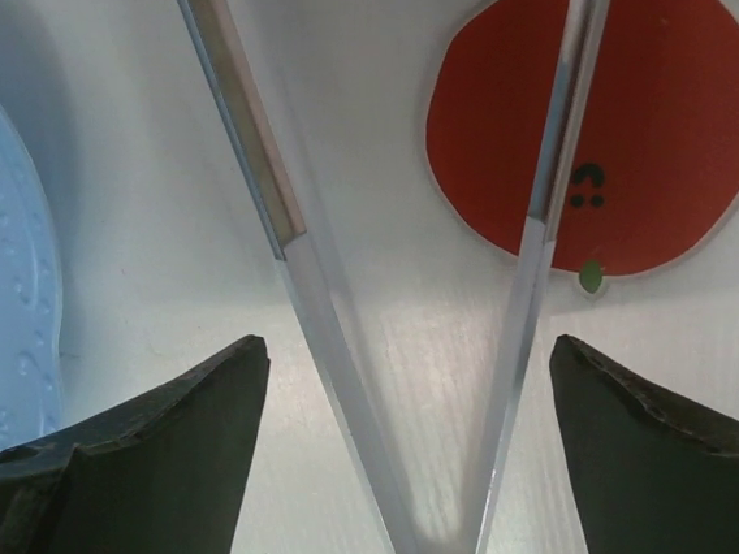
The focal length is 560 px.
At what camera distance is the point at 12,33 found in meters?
0.149

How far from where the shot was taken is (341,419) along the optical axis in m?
0.180

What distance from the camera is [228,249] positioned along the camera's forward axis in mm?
163

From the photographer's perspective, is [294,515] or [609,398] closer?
[609,398]

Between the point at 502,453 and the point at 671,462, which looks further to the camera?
the point at 502,453

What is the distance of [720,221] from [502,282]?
0.061 m

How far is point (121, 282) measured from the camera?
17.1 centimetres

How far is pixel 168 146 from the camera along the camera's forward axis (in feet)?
0.509

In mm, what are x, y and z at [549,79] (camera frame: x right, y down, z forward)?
(45, -49, 137)

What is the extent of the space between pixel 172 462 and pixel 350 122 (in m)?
0.093

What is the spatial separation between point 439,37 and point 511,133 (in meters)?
0.030

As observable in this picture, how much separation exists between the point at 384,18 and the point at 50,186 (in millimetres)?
103

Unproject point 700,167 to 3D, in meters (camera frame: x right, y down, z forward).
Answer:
(0.087, -0.029, 0.140)

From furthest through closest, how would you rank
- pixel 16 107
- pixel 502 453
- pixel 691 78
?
pixel 502 453 → pixel 16 107 → pixel 691 78

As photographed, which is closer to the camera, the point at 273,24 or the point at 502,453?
the point at 273,24

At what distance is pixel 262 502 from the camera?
195 millimetres

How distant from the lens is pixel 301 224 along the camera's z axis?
0.158m

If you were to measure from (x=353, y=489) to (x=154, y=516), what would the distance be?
11.3 centimetres

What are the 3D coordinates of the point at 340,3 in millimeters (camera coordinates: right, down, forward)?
(-7, -67, 138)

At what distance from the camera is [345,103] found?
0.146 metres

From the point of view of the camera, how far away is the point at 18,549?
5.8 cm

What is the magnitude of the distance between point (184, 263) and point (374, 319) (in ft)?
0.188

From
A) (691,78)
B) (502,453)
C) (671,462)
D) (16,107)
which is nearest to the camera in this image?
(671,462)
